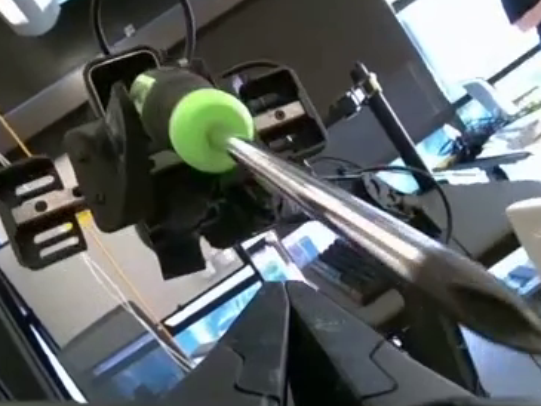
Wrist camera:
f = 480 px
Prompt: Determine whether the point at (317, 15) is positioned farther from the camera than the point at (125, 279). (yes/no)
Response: Yes

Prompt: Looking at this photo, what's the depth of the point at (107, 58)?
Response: ~0.28 m

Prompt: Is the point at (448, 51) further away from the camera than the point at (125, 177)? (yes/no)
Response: Yes

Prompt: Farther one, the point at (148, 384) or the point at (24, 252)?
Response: The point at (148, 384)

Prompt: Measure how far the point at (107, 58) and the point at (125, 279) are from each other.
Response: ~2.44 m

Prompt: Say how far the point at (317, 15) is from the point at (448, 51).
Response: ~0.95 m

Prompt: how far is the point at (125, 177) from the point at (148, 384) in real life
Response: ~2.31 m

